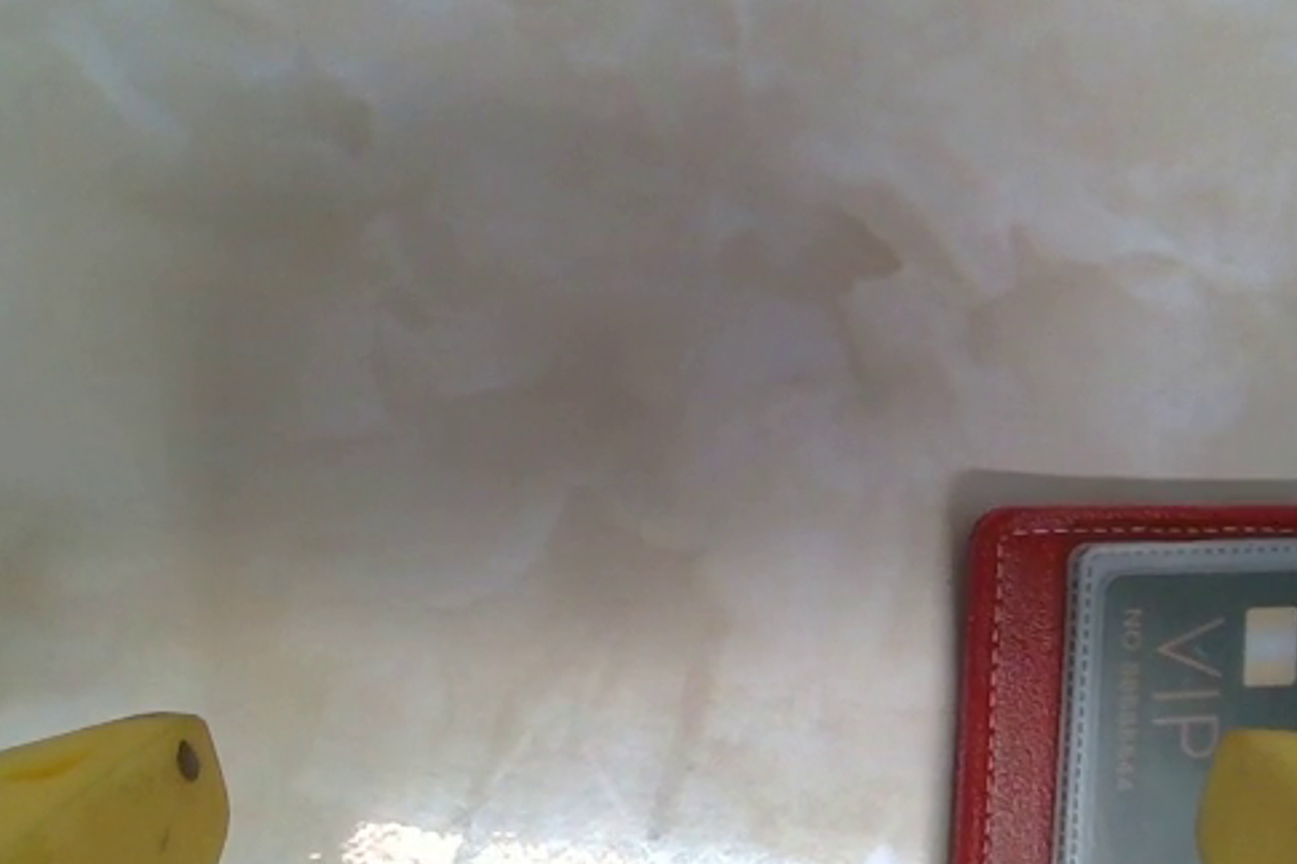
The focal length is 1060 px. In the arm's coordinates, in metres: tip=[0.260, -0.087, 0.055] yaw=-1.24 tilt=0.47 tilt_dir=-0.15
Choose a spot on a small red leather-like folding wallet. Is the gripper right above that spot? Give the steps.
Small red leather-like folding wallet: at (1022, 555)
Where the gripper would land: (633, 640)
Offset right in the image ≈ 0.054 m
Offset up in the image ≈ 0.010 m
Image right, in the arm's axes = (cos(yaw), sin(yaw)) = (cos(-1.24), sin(-1.24)) = (0.325, -0.946)
Image up, in the arm's axes = (-sin(yaw), cos(yaw)) = (0.946, 0.325)
Move = offset right * image right + offset up * image up = 0.054 * (0.325, -0.946) + 0.010 * (0.946, 0.325) = (0.027, -0.048) m
New position = tip + move = (0.260, -0.087) + (0.027, -0.048) = (0.287, -0.135) m
Length of the move = sqrt(0.027^2 + (-0.048)^2) = 0.055 m
Lined up (within 0.02 m)? 0.055 >= 0.02, so no
